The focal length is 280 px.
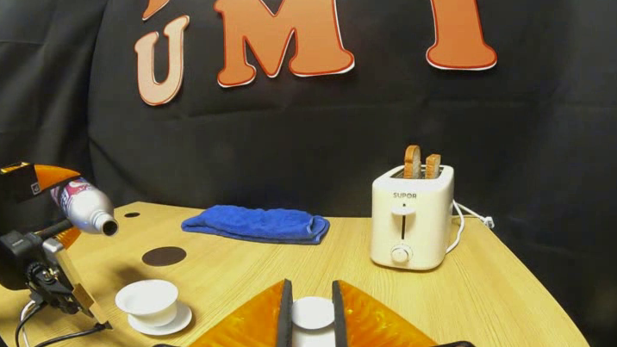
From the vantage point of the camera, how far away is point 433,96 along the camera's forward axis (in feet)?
1.60

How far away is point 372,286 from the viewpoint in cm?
35.7

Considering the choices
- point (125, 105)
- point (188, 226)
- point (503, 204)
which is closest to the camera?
point (503, 204)

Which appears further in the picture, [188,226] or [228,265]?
[188,226]

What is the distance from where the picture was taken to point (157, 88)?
755 mm

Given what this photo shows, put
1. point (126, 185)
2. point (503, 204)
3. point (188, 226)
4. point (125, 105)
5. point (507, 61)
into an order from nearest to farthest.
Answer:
point (507, 61), point (503, 204), point (188, 226), point (125, 105), point (126, 185)

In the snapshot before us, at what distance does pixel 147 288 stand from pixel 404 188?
37.0 cm

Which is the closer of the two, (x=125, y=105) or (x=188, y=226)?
(x=188, y=226)

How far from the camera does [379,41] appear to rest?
484 mm

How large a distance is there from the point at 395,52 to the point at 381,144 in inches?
8.65

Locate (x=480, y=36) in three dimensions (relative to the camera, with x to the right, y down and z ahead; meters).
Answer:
(0.343, -0.304, 0.402)

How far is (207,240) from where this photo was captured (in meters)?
0.56

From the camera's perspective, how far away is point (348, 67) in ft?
1.72

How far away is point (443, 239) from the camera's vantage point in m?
0.36

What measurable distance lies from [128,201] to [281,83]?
0.82 metres

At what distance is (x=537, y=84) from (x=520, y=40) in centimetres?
10.9

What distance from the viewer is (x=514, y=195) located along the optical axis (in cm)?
48.4

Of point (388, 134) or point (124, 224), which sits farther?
point (124, 224)

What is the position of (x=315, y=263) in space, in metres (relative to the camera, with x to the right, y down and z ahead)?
(0.013, 0.176, 0.452)

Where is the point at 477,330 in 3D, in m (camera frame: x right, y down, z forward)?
(0.186, 0.199, 0.212)

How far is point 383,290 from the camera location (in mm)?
341

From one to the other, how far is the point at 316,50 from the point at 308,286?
515 millimetres

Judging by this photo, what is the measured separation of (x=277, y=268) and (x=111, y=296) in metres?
0.29
